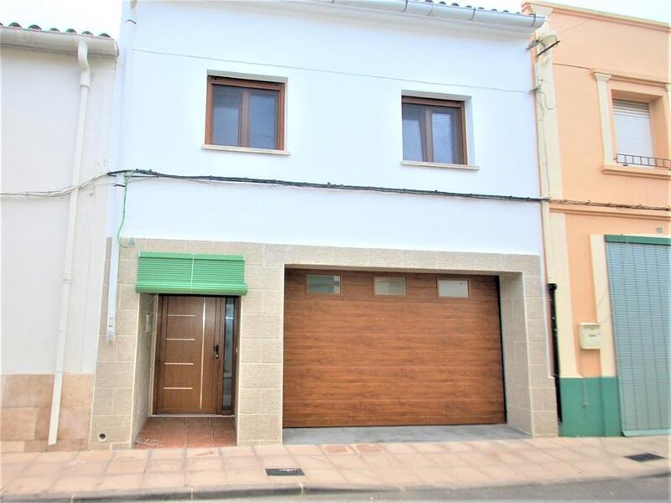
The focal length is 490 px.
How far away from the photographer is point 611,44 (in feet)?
26.9

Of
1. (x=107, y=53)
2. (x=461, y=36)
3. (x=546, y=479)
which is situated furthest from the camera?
(x=461, y=36)

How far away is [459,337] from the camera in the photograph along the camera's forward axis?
24.8 feet

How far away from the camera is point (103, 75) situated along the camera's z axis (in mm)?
6477

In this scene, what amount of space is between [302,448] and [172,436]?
1.76 m

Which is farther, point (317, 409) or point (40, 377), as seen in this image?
point (317, 409)

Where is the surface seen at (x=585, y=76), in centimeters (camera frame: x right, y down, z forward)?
(407, -284, 798)

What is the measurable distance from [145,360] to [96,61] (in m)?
4.11

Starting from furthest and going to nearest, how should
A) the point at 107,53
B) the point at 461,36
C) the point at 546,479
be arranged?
the point at 461,36 > the point at 107,53 > the point at 546,479

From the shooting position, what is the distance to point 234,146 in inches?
270

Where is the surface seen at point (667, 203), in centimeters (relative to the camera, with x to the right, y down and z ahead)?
(543, -79, 805)

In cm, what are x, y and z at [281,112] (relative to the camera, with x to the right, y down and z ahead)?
(-78, -199, 706)

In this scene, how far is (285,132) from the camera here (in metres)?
6.89

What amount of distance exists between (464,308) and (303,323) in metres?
2.55

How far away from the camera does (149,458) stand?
555 cm

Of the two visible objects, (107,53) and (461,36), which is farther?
(461,36)

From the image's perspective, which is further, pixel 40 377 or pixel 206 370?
pixel 206 370

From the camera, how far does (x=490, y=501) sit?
475 cm

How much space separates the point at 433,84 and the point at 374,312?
357 cm

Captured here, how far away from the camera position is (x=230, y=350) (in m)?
7.97

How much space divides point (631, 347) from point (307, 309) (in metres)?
4.95

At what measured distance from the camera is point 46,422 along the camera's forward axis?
18.9 ft

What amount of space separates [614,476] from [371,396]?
312cm
